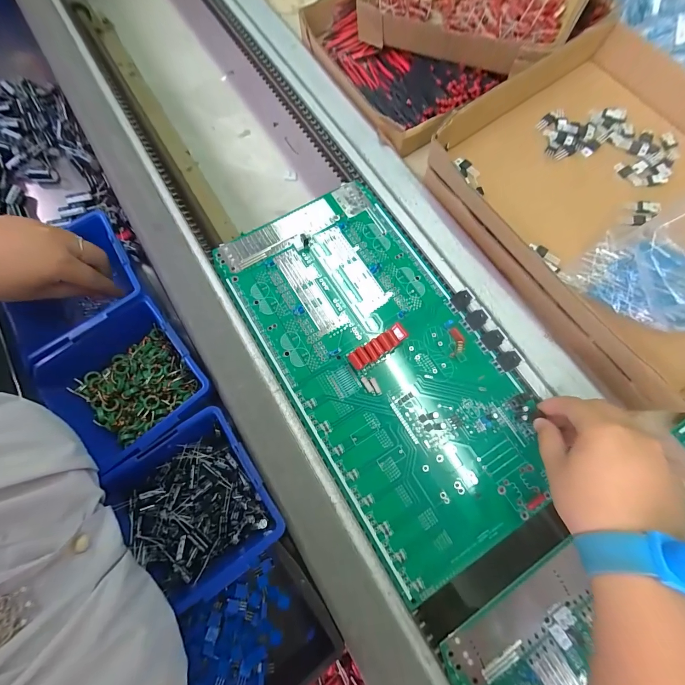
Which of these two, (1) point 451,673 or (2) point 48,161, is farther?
(2) point 48,161

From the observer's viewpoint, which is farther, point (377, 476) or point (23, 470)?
point (377, 476)

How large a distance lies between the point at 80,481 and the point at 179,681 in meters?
0.143

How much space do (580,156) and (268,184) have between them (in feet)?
1.314

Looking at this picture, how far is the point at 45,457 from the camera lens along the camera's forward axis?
0.209m

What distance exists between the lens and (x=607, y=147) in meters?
0.305

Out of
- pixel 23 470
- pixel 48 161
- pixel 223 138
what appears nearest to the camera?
pixel 23 470

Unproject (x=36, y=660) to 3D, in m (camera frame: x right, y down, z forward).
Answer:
(-0.144, 0.149, 0.149)

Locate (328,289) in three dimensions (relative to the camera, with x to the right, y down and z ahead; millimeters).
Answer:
(-14, -53, 321)

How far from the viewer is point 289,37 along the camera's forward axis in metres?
0.407

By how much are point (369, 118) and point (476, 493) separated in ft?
1.305

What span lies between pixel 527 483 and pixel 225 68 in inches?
31.39

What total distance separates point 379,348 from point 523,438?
14.8 cm

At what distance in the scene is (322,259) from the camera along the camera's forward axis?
1.084 ft

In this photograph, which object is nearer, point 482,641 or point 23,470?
point 23,470

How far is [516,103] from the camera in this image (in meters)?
0.321

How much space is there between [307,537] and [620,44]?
54.2 centimetres

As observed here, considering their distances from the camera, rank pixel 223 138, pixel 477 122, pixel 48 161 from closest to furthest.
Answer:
1. pixel 477 122
2. pixel 48 161
3. pixel 223 138

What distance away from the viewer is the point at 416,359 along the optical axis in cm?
29.7

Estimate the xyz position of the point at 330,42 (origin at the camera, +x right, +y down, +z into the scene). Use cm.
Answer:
(-1.5, -38.2, 40.3)

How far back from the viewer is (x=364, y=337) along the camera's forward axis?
0.994 feet

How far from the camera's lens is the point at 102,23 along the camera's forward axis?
23.78 inches

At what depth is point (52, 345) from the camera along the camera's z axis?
28.3 cm
